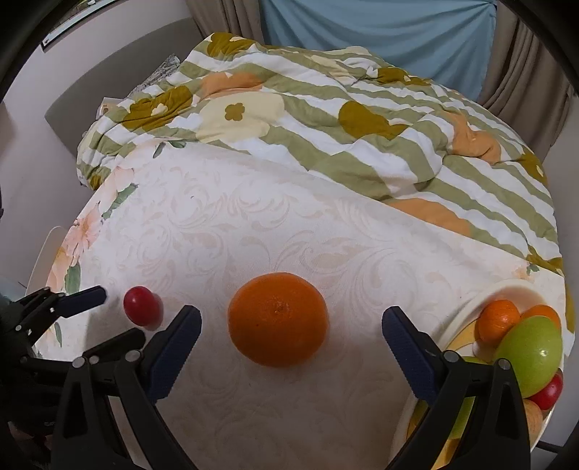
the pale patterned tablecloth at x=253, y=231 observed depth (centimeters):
18.2
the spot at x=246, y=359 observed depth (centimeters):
13.9
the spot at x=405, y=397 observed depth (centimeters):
11.2
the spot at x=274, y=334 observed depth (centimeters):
10.7
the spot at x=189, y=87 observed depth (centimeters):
63.7
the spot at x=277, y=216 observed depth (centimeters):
18.5
